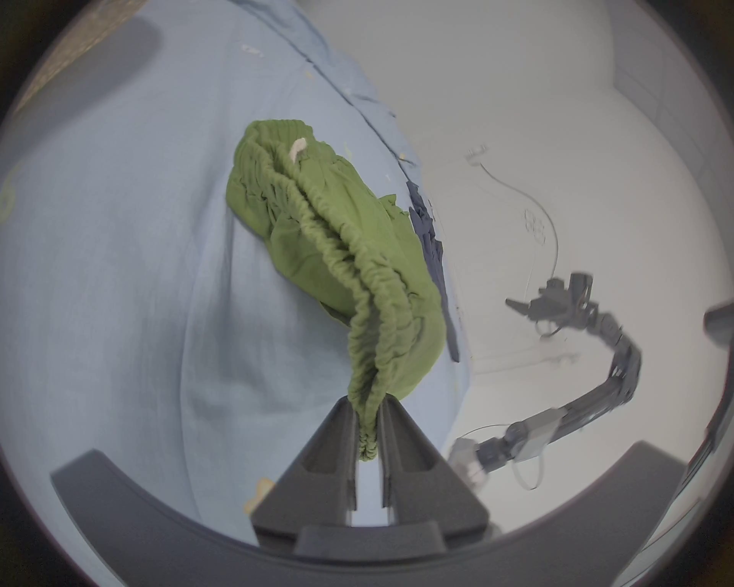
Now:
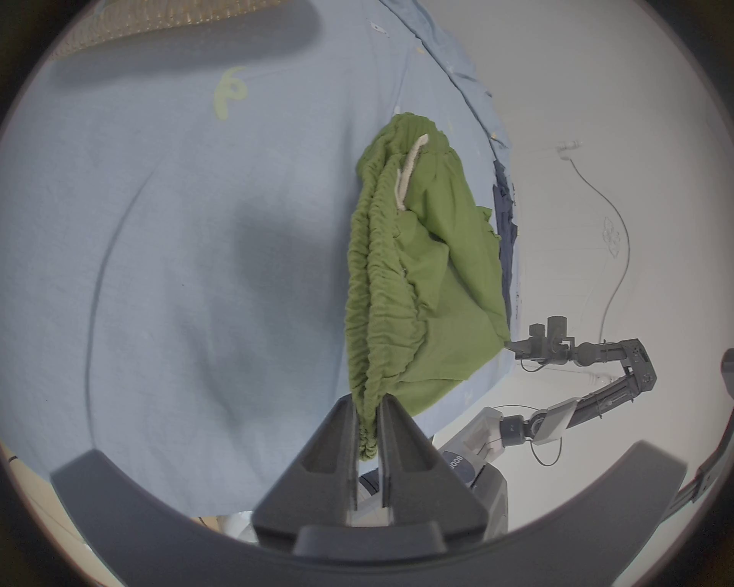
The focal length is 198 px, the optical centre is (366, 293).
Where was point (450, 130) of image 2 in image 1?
[346, 156]
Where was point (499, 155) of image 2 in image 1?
[410, 175]
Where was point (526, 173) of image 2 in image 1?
[440, 188]
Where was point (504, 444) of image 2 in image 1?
[486, 471]
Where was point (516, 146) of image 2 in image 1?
[427, 163]
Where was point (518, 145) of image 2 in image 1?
[429, 163]
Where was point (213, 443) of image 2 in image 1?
out of view
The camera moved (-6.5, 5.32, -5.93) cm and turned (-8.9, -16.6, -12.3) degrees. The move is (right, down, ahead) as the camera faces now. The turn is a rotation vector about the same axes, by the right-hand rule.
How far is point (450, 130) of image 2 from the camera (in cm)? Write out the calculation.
Match in image 1: (346, 156)
Lens distortion: too large to triangulate
Estimated depth ~ 30.6 cm
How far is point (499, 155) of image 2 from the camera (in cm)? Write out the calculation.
Match in image 1: (410, 175)
Lens distortion: too large to triangulate
Estimated depth ~ 66.8 cm
